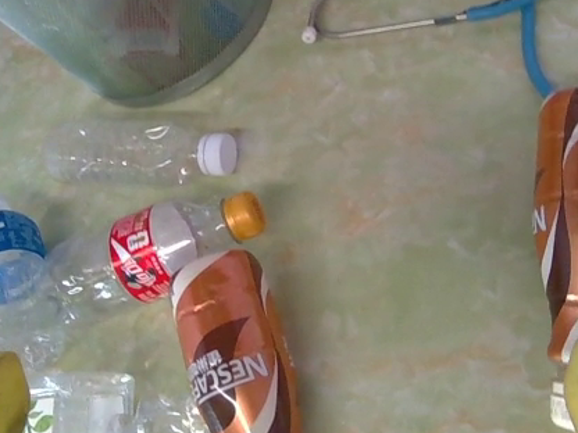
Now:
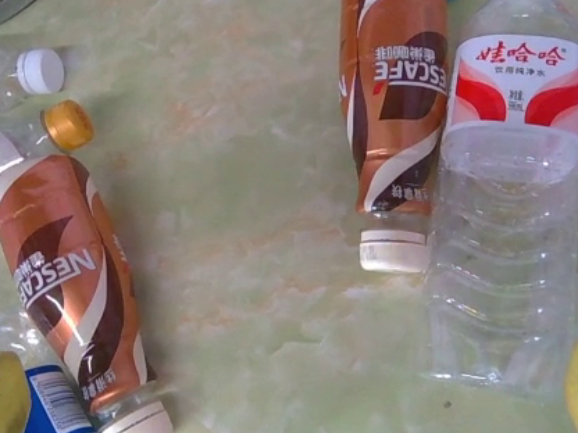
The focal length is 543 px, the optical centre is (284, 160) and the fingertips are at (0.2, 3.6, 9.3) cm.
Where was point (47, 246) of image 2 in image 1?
[225, 346]
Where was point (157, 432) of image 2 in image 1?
out of view
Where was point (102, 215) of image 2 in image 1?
[272, 314]
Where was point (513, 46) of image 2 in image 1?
out of view
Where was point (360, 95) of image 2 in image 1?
[563, 233]
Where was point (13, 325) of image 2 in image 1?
[179, 411]
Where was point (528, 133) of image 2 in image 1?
out of view
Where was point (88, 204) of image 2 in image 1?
[262, 305]
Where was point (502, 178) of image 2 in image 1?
out of view
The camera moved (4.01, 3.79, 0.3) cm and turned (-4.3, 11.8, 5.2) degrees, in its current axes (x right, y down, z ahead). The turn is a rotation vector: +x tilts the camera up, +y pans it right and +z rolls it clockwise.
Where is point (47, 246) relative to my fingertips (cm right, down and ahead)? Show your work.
In image 1: (225, 346)
Lens distortion: small
Without the rotation = (225, 346) rotated by (4.3, -11.8, -5.2) degrees = (126, 318)
Shift in x = 126 - 47 = 79 px
Pixels from centre = 126 - 284 = -158 px
Depth = (focal length × move right - pixels from centre × move ahead) / shift = (543 × 4.01 - (-158) × 0.3) / 79 = (2177.43 - (-47.4)) / 79 = 2224.83 / 79 = 28.2 cm
Right of the camera = (x - centre x) × depth / focal length = (47 - 284) × 28.2 / 543 = -12.3 cm
Down from the camera = (y - centre y) × depth / focal length = (246 - 160) × 28.2 / 543 = 4.5 cm
From the fingertips = (right, down, depth) - fingertips = (-12.3, 4.5, 28.2) - (0.2, 3.6, 9.3) = (-12.5, 0.9, 18.9) cm
Between the fingers? no
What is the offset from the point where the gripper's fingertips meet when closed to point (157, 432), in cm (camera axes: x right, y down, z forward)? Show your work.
In image 1: out of view, so can't triangulate
Depth ≈ 26.3 cm
Right of the camera = (x - centre x) × depth / focal length = (157 - 284) × 26.3 / 543 = -6.2 cm
Down from the camera = (y - centre y) × depth / focal length = (432 - 160) × 26.3 / 543 = 13.2 cm
From the fingertips = (right, down, depth) - fingertips = (-6.2, 13.2, 26.3) - (0.2, 3.6, 9.3) = (-6.4, 9.6, 17.0) cm
Between the fingers? no
